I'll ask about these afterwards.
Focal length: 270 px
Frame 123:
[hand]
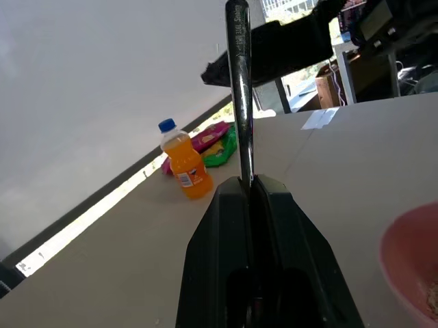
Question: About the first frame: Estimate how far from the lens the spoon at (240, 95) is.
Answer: 98 millimeters.

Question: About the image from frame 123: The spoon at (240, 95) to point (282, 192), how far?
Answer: 41 millimeters

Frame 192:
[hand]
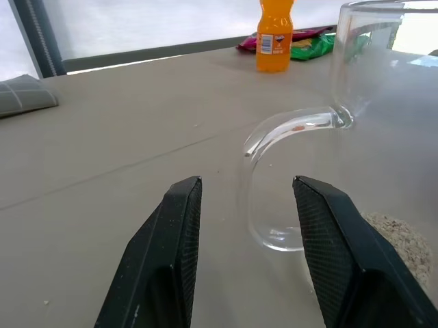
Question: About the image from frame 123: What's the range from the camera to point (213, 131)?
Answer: Point (213, 131) sits about 730 millimeters away.

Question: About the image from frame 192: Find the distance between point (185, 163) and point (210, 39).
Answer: About 699 millimeters, straight-line.

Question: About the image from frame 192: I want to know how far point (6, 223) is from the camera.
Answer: The camera is 189 millimeters from point (6, 223).

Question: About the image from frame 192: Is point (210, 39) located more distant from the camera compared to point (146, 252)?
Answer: Yes

